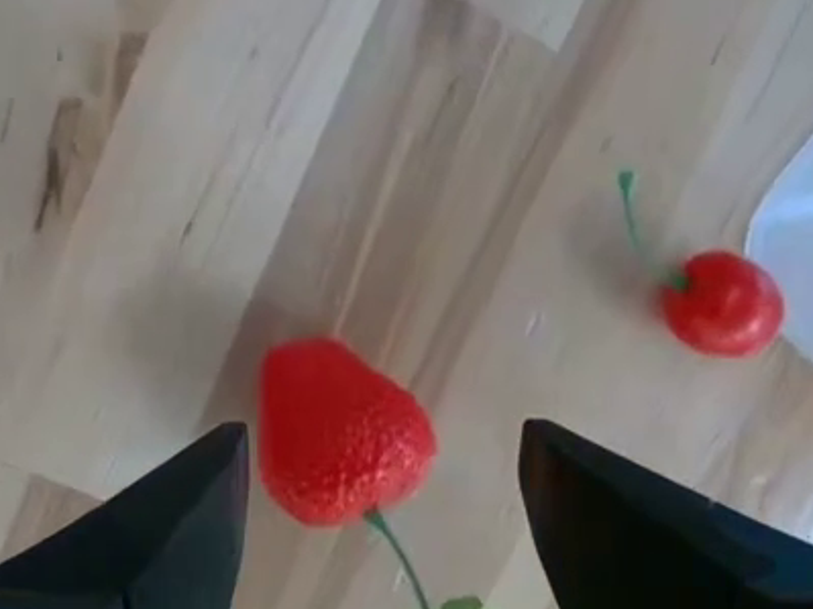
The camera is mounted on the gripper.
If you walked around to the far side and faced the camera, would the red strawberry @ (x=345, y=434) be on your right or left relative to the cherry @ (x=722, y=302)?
right
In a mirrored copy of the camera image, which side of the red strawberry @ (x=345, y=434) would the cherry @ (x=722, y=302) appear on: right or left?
left
